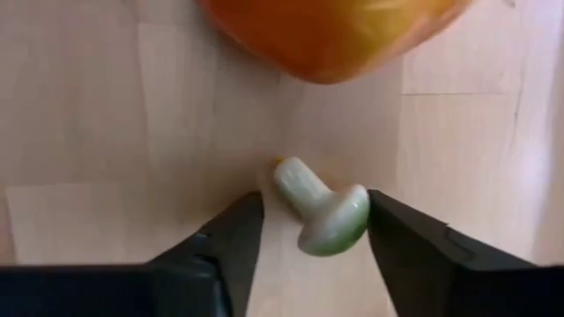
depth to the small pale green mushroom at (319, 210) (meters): 0.092
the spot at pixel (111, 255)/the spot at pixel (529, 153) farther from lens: spot at pixel (529, 153)
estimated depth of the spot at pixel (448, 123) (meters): 0.113
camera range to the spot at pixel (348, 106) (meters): 0.105
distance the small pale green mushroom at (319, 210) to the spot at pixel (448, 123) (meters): 0.066
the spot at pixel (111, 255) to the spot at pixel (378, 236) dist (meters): 0.093
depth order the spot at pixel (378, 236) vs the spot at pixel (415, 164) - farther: spot at pixel (415, 164)
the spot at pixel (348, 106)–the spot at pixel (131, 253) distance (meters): 0.095
